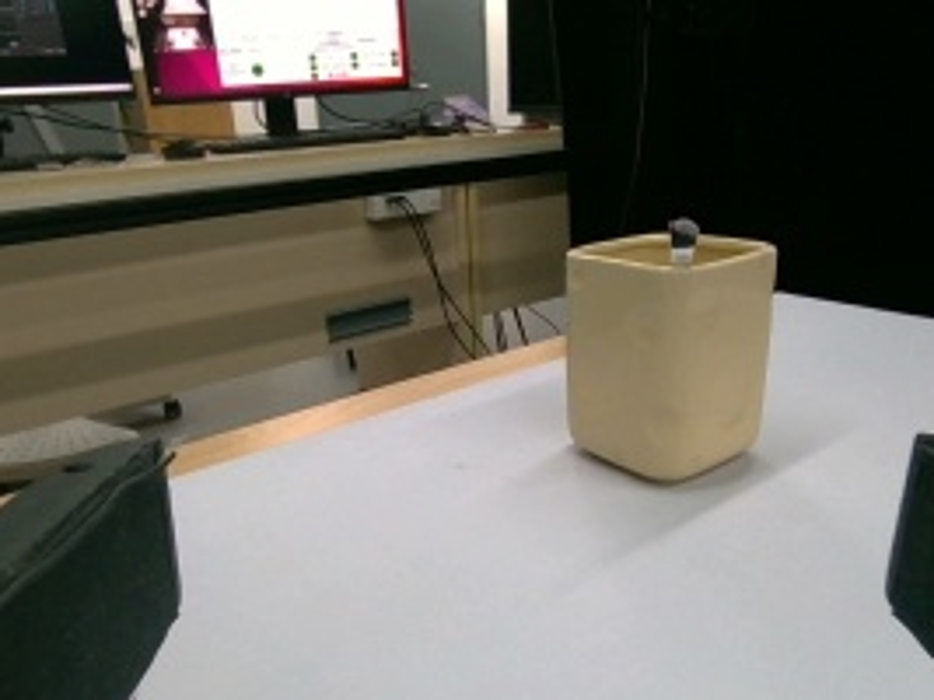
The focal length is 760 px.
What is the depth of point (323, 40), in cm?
170.3
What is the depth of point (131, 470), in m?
0.09
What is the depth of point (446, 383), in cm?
60.2
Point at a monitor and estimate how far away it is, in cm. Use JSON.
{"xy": [274, 50], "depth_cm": 167.2}
